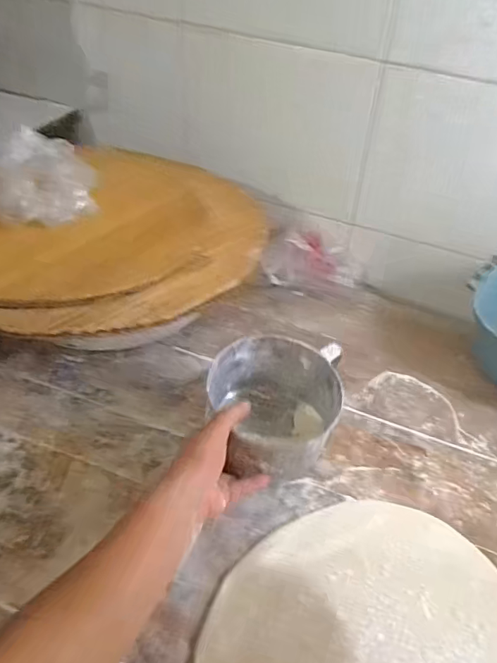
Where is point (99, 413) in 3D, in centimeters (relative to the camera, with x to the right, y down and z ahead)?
(-18.4, 10.6, 63.5)

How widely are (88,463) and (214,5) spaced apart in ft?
2.21

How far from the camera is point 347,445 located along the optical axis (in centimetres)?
61.3

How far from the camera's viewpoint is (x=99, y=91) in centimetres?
102.0

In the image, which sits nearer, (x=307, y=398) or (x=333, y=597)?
(x=333, y=597)

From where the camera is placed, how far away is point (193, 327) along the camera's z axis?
2.583 ft

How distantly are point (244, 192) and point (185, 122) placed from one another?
0.22 metres

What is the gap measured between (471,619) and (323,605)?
0.15 meters

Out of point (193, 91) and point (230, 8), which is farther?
point (193, 91)

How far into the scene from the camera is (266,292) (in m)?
0.83

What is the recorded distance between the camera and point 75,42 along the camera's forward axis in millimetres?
983

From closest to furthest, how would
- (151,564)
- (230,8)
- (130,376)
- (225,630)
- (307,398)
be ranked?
(151,564) < (225,630) < (307,398) < (130,376) < (230,8)

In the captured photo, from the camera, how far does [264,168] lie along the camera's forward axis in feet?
3.14

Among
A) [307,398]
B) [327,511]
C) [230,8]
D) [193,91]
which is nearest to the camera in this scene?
[327,511]

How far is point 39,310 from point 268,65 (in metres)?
0.54

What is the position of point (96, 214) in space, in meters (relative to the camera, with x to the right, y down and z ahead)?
(-0.182, -0.135, 0.653)

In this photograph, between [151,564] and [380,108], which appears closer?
[151,564]

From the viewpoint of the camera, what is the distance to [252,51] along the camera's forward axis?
0.84 metres

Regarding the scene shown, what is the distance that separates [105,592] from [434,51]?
0.80m

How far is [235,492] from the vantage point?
0.50 metres

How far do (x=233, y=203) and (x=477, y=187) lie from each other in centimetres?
39.4

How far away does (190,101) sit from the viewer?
912 mm

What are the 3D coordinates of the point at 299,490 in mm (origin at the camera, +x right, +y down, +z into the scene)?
(59, 184, 565)
